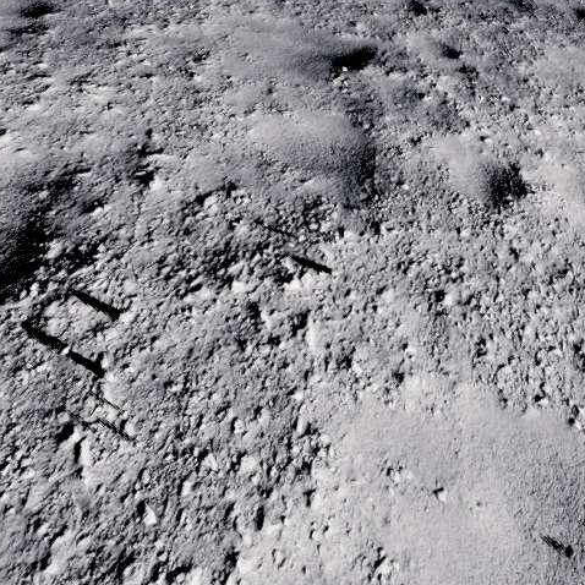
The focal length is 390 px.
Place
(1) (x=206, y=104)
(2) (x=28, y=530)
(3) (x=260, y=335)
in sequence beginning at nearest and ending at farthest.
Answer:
1. (2) (x=28, y=530)
2. (3) (x=260, y=335)
3. (1) (x=206, y=104)

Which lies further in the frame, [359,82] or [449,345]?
[359,82]

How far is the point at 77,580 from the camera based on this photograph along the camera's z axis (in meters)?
1.19

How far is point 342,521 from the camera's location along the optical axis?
4.88 ft

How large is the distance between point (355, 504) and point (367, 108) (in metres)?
3.03

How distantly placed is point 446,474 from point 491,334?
87 cm

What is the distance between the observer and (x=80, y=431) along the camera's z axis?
4.73ft

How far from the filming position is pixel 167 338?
1.75 meters

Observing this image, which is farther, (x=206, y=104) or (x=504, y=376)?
(x=206, y=104)

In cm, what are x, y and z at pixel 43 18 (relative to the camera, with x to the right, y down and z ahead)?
(-208, -228, 316)

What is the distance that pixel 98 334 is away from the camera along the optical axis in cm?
168

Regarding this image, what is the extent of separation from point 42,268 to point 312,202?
1581 millimetres

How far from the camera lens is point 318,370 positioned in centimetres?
184

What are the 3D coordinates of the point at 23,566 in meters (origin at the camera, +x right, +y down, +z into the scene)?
(-0.87, 0.88, 1.18)

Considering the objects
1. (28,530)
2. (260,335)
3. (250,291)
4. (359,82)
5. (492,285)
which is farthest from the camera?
(359,82)

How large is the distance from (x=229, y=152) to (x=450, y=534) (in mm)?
2417

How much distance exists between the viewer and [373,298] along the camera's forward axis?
7.14 ft

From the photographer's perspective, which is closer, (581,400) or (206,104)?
(581,400)

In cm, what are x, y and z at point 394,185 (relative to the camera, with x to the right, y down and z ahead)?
(70, -74, 282)

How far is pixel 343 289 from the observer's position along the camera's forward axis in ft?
7.09

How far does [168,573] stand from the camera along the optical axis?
1.26 meters

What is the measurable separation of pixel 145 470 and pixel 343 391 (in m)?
0.90

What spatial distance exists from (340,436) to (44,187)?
2037 millimetres
